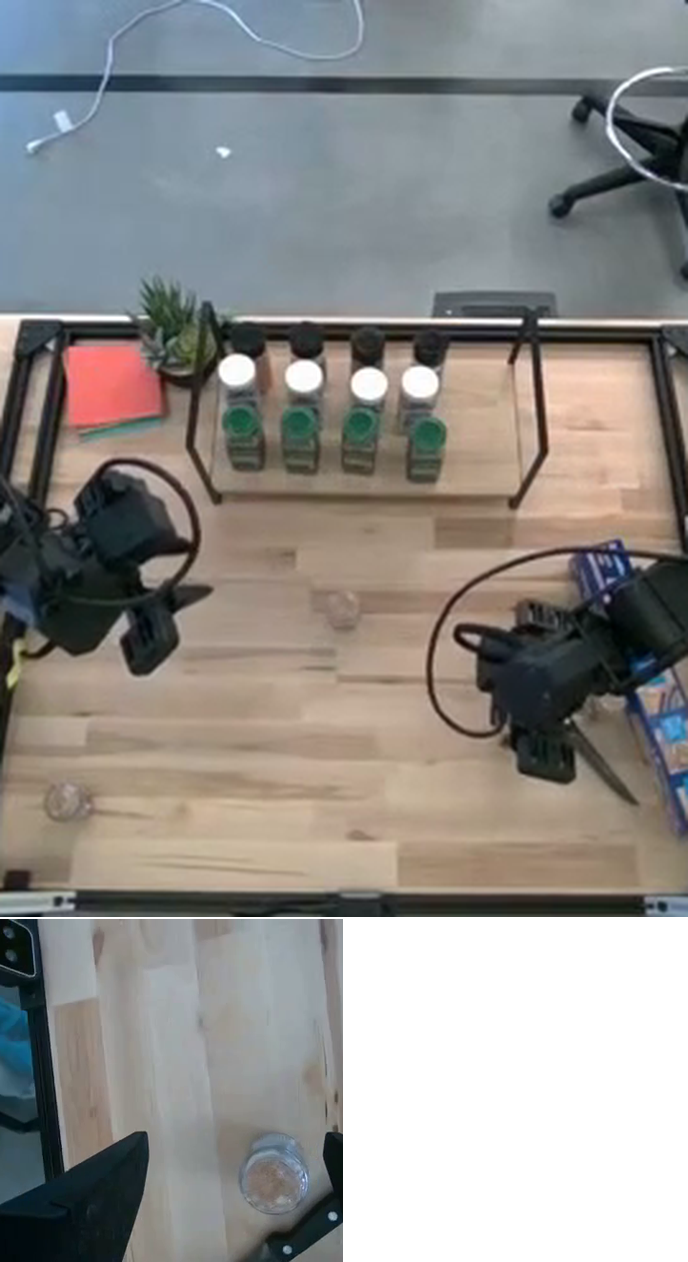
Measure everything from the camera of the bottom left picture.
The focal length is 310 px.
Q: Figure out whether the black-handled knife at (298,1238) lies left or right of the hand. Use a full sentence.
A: Compared with the jaws, the black-handled knife at (298,1238) is off to the right.
